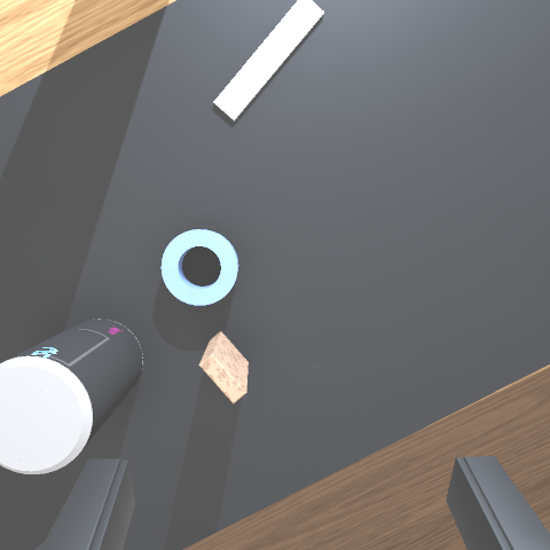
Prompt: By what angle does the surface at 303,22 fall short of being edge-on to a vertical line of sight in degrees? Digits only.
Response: 90

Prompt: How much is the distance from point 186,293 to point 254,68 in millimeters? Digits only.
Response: 177

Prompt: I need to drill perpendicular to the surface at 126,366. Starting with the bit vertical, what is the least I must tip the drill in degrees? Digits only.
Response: 90

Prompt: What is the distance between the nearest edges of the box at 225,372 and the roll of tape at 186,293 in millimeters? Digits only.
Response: 25

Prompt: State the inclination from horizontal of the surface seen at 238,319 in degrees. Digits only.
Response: 0

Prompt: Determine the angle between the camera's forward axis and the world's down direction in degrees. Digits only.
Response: 5

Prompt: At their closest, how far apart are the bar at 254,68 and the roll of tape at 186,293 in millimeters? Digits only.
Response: 86

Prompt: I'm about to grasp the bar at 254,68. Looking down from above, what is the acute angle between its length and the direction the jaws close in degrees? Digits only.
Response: 49

